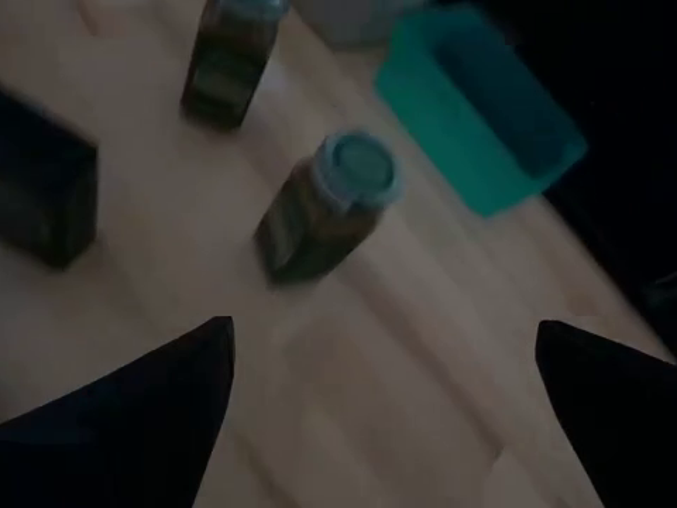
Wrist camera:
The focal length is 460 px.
L/R offset from the jaws to the small black box at (16, 164) ... 14 centimetres to the left
the small black box at (16, 164) offset from the jaw tips along pointing direction ... 8 centimetres
